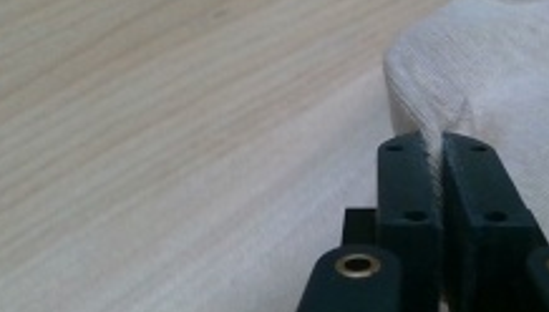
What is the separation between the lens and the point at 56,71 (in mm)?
219

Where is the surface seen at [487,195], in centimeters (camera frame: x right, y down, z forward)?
(3.3, 0.6, 8.1)

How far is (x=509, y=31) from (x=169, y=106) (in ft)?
0.390

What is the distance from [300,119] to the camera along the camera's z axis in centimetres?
19.4

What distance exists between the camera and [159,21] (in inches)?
9.03

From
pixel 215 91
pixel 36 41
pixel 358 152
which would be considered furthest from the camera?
pixel 36 41

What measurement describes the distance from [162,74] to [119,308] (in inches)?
3.48

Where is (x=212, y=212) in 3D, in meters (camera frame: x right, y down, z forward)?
(-0.018, 0.018, 0.177)

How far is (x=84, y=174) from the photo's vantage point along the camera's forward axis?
0.625ft

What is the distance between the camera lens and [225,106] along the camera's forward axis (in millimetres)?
201

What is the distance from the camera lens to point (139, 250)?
0.566 ft

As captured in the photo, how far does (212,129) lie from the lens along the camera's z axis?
0.196 metres

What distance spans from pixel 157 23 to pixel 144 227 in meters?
0.091

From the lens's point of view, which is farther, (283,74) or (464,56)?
(283,74)

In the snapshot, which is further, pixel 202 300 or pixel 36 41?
pixel 36 41

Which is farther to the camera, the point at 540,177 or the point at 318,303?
the point at 540,177

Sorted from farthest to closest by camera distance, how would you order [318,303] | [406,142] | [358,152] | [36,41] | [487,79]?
[36,41] → [358,152] → [487,79] → [406,142] → [318,303]

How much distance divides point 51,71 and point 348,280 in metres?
0.181

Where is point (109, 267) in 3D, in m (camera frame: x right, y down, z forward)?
(-0.047, 0.032, 0.171)

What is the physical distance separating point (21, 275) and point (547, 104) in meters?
0.153

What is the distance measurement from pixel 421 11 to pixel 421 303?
0.168 m

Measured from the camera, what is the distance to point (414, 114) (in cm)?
12.8

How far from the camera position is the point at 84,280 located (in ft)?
0.555
